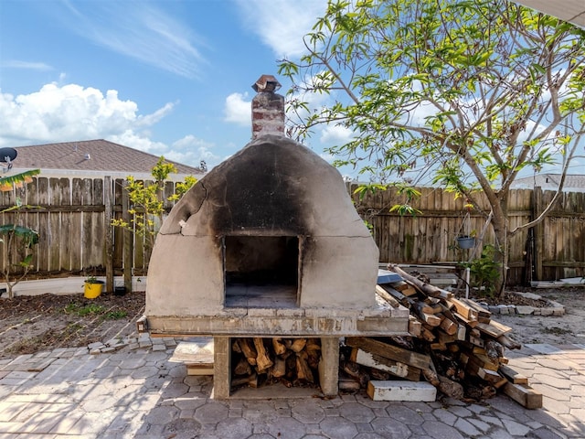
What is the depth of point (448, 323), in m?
3.376
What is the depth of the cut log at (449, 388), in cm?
336.9
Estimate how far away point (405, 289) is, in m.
3.896
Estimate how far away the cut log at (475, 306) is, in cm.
349.7
